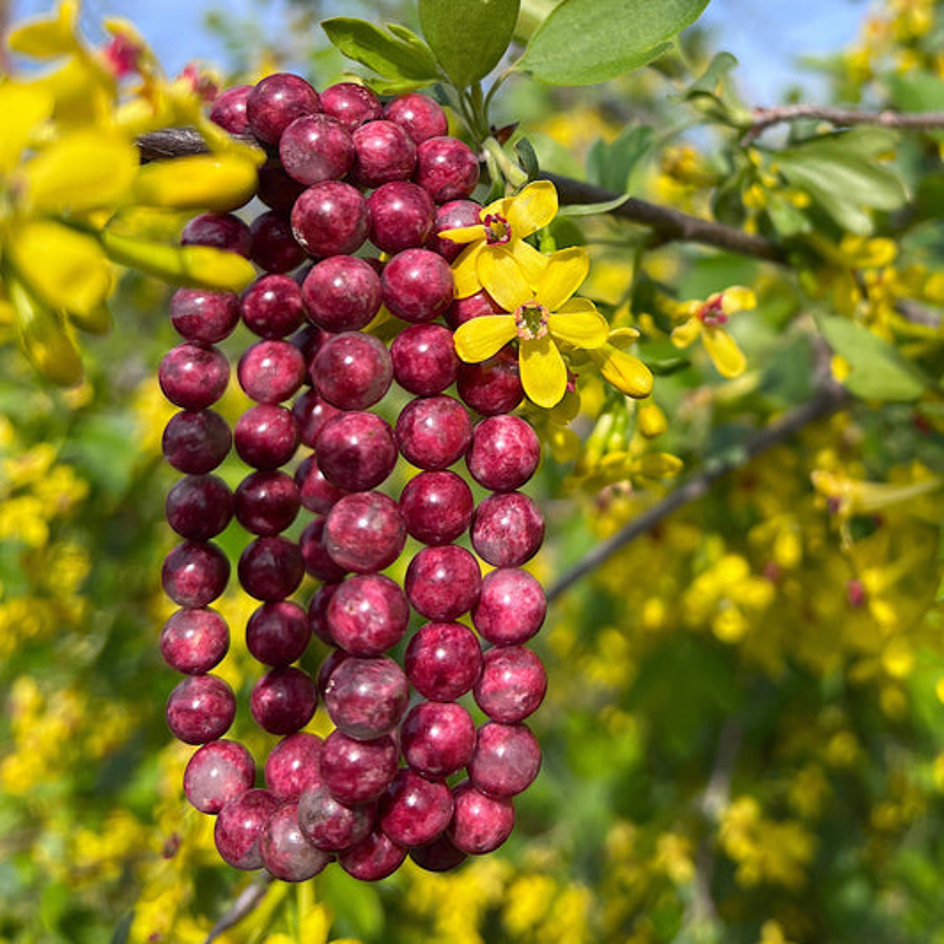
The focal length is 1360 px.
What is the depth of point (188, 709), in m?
0.130
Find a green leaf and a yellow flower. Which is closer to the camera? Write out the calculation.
Green leaf: pixel (845, 176), depth ≈ 18.2 cm
Yellow flower: pixel (535, 319), depth ≈ 13.1 cm
Depths: 13.1 < 18.2
Closer: yellow flower
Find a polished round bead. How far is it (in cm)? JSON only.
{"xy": [367, 615], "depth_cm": 12.0}
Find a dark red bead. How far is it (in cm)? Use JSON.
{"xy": [365, 532], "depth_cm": 12.1}
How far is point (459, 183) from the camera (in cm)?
13.2
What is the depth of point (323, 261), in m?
0.127
